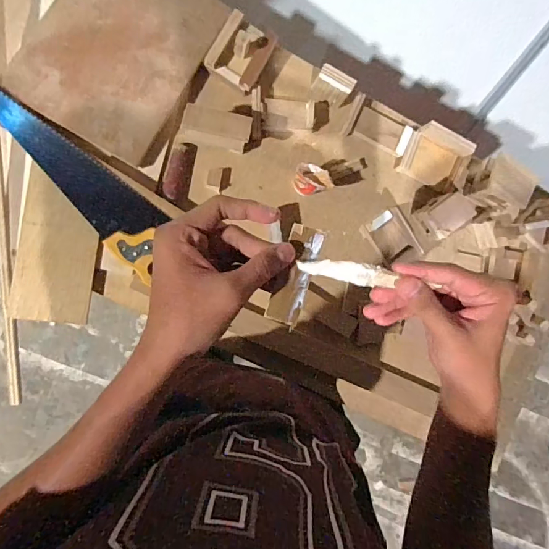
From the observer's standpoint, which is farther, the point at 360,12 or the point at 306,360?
the point at 360,12

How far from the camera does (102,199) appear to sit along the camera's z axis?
0.63 meters

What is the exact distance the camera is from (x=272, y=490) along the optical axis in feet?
1.15

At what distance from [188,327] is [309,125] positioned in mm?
528

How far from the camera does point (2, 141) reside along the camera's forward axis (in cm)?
59.8

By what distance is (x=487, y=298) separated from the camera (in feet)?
1.04

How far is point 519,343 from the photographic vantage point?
30.27 inches

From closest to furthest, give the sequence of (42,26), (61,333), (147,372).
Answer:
(147,372), (42,26), (61,333)

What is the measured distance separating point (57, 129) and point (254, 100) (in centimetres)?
31.5

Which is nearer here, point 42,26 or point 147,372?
point 147,372

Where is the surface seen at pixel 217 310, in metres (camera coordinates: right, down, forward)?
(-0.039, 0.024, 0.282)

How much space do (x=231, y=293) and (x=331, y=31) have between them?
3.786 feet

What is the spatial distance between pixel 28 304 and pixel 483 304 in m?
0.62

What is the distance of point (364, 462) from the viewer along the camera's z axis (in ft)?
5.16

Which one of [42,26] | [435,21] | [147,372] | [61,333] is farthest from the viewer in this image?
[61,333]

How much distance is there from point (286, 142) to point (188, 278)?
49.6cm

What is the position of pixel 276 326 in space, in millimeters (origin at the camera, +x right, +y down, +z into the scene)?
(3, 87, 698)

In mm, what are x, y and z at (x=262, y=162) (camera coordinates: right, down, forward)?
(-21, -199, 707)

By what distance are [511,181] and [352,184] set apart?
0.27 metres

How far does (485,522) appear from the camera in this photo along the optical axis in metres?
0.37

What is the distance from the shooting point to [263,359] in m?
0.70

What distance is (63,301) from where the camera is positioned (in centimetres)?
64.2

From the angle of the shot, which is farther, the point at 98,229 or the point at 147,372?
the point at 98,229
